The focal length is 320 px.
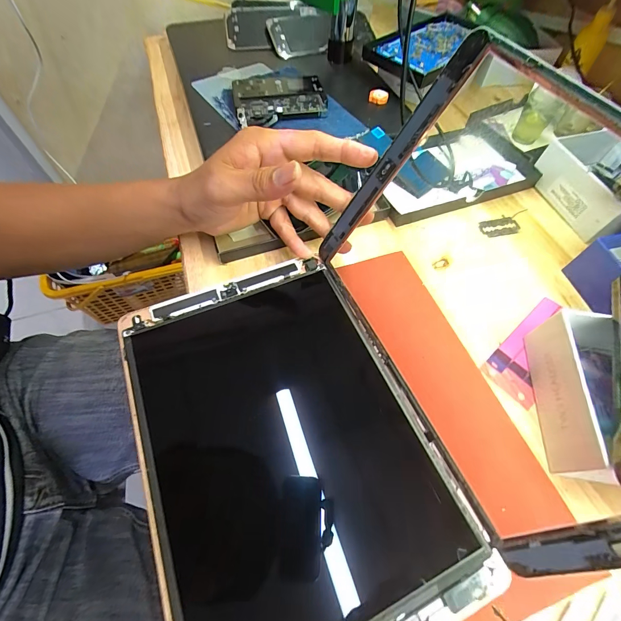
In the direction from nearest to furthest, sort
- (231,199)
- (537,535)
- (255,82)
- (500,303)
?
(537,535)
(231,199)
(500,303)
(255,82)

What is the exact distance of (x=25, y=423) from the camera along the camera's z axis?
322 mm

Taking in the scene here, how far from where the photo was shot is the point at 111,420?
336 mm

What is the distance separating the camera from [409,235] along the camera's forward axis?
1.020 feet

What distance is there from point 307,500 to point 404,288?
0.963ft

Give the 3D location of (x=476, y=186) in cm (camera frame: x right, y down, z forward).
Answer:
(17.2, -12.8, 32.8)

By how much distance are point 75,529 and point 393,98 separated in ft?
1.980

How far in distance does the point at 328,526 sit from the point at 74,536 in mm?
273

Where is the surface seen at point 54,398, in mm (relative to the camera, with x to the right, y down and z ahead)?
(-268, 92, 333)

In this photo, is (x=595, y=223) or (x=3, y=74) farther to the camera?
(x=3, y=74)

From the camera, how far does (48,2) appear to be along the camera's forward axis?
47.6 cm

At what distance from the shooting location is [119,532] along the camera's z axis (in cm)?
35.7

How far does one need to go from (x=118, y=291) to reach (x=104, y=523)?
0.510m

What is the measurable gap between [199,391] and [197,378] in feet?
0.159

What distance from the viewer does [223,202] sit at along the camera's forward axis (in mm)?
214

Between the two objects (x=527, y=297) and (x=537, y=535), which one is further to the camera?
(x=527, y=297)

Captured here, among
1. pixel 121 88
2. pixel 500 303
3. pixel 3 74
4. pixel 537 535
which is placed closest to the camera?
pixel 537 535

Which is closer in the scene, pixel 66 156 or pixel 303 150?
pixel 303 150

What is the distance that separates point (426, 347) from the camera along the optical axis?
242 millimetres

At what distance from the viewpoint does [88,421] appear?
1.108 feet

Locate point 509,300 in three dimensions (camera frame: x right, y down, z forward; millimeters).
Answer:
(170, -9, 271)

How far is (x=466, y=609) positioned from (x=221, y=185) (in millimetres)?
274

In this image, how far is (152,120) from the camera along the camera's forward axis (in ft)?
2.076
